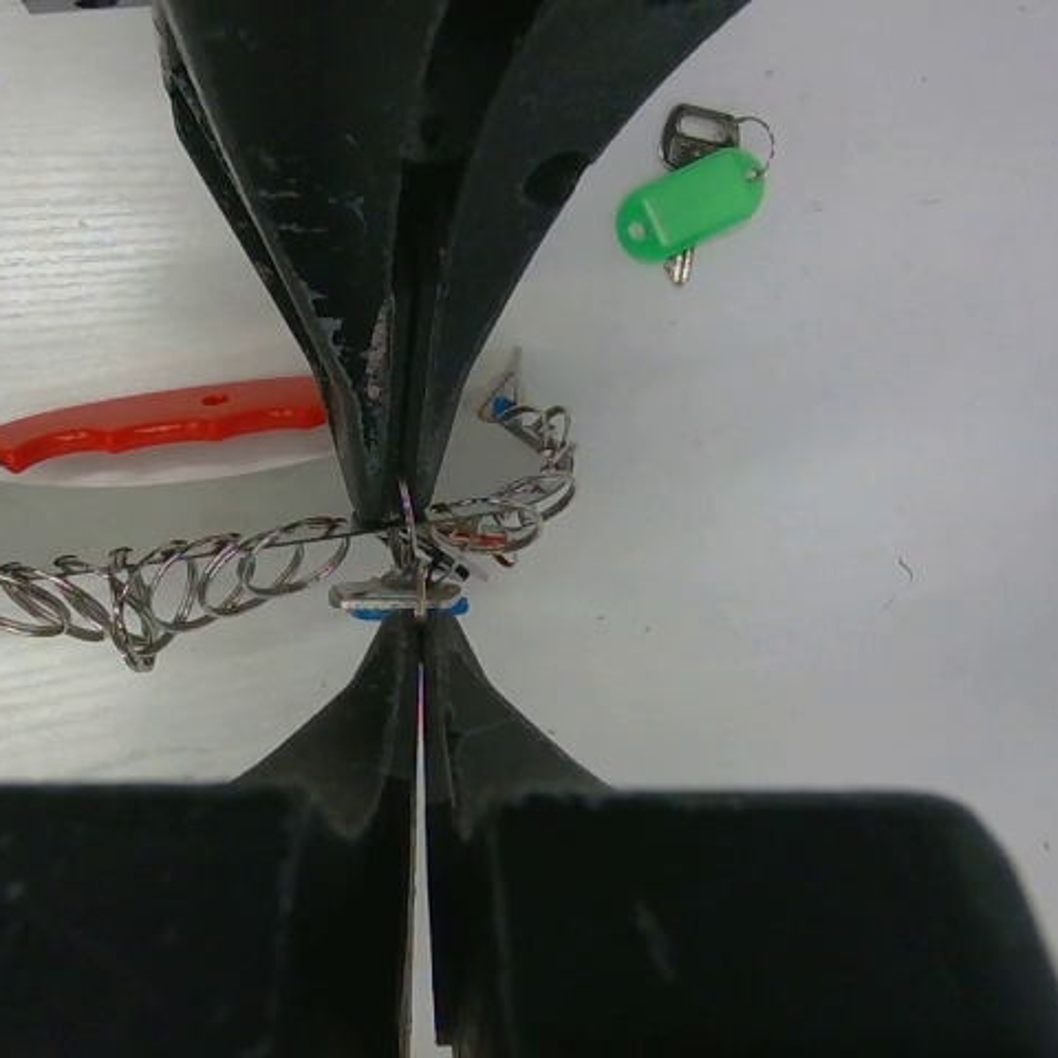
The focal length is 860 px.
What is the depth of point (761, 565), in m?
0.28
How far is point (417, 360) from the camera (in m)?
0.12
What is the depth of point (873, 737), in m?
0.29
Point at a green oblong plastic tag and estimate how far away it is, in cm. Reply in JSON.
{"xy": [671, 214], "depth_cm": 25.0}
